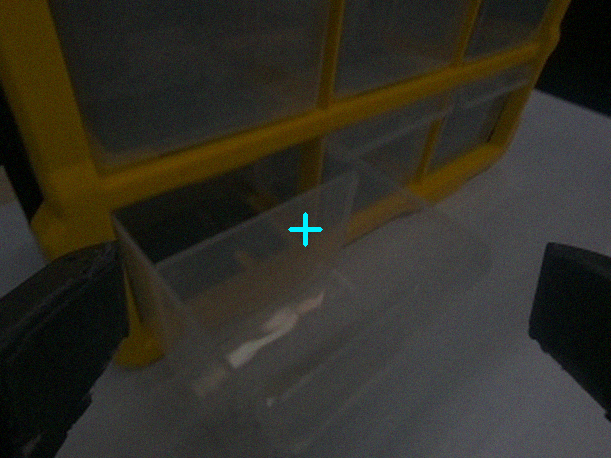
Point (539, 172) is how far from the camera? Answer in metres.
0.429 m.
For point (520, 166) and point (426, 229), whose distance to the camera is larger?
Point (520, 166).
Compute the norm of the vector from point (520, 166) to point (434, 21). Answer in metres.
0.249 m.
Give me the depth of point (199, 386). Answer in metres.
0.173 m.
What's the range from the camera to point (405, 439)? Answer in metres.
0.214 m.
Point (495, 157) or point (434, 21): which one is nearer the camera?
Point (434, 21).
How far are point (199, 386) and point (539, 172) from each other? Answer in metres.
0.402 m.
